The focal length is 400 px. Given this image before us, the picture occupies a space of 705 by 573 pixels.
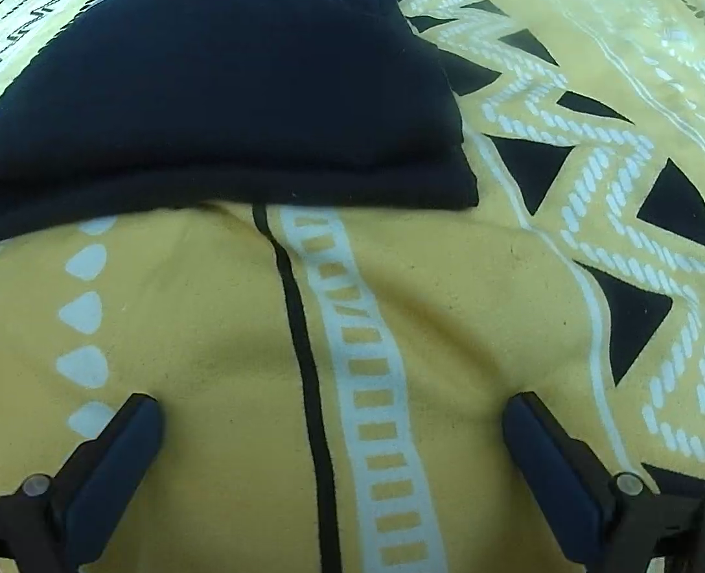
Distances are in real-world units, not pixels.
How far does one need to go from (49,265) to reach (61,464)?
0.257ft

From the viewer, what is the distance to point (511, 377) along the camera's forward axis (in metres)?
0.098

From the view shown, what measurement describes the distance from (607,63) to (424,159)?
0.697 ft

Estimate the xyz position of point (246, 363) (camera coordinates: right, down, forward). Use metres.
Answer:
(-0.028, 0.021, 0.103)

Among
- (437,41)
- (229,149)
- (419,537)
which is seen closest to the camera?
(419,537)

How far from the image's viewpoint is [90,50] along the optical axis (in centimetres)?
15.5

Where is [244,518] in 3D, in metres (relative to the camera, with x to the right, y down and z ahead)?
(-0.025, 0.056, 0.081)

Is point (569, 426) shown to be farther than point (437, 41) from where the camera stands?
No

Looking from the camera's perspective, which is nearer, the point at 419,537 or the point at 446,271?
the point at 419,537

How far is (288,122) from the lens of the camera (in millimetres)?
130

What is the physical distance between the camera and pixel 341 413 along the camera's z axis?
3.76 inches

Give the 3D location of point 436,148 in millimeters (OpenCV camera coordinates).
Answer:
(30, -49, 133)

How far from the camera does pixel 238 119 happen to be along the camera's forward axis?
129 millimetres

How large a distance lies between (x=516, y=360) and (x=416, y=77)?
11.7 centimetres

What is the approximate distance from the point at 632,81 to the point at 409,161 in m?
0.215

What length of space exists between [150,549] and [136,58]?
0.654ft

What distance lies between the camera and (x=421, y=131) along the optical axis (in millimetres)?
132

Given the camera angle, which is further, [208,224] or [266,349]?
[208,224]

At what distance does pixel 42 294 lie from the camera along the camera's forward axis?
0.115m

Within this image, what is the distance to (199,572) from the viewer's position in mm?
74

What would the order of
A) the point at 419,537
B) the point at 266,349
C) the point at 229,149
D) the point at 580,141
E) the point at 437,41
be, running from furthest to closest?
the point at 437,41
the point at 580,141
the point at 229,149
the point at 266,349
the point at 419,537

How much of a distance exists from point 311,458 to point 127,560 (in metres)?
0.059

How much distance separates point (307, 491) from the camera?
85mm
